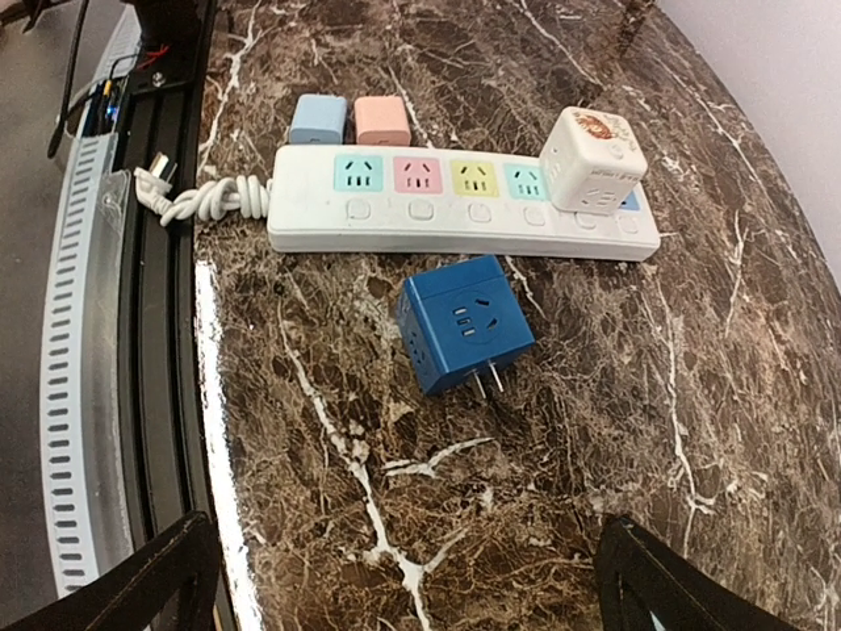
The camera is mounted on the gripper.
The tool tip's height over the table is 0.174 m.
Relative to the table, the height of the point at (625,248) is 0.025 m.
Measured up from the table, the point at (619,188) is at 0.067 m.
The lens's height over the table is 0.279 m.
